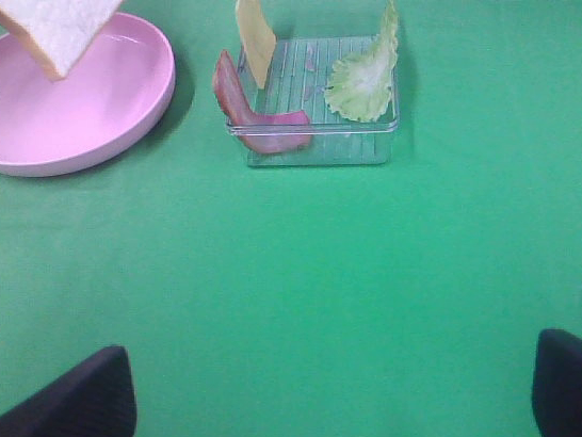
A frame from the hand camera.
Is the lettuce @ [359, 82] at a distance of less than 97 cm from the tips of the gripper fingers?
yes

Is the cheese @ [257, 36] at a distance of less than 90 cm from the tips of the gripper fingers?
yes

